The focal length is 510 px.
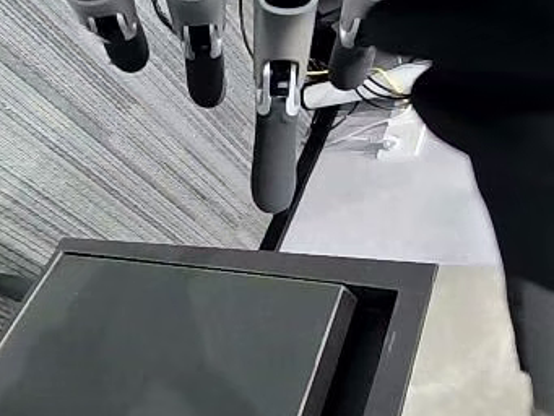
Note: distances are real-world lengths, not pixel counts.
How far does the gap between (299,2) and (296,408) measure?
0.20 meters

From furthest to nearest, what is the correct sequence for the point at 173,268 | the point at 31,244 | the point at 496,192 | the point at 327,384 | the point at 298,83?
1. the point at 31,244
2. the point at 173,268
3. the point at 327,384
4. the point at 298,83
5. the point at 496,192

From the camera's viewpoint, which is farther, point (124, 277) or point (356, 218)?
point (356, 218)

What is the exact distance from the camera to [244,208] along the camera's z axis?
1.02 m

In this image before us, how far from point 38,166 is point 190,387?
0.53 m

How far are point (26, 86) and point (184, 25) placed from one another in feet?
2.15

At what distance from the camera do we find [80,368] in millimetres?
354

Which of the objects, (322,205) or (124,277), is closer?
(124,277)

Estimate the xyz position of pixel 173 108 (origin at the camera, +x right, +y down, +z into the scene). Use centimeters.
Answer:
(-18.2, -17.4, 86.3)

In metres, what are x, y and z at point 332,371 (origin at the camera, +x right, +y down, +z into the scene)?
(0.026, 0.079, 0.257)

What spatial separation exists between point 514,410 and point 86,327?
28.8cm

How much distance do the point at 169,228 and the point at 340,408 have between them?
0.68 meters

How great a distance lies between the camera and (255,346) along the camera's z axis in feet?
0.92

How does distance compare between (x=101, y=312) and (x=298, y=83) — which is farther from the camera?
(x=101, y=312)

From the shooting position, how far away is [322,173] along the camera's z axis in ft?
3.09

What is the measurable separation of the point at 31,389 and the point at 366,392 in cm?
25.9

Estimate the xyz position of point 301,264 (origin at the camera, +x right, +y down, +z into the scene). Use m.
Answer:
(0.014, 0.032, 0.298)

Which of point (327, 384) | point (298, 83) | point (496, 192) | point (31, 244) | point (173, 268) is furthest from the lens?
point (31, 244)

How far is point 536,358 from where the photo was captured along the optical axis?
0.233 ft

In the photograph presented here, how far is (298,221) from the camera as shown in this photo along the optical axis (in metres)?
0.91

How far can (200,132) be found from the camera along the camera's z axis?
3.005 feet

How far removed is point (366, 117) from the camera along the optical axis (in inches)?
37.70

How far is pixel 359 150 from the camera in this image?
3.035 ft
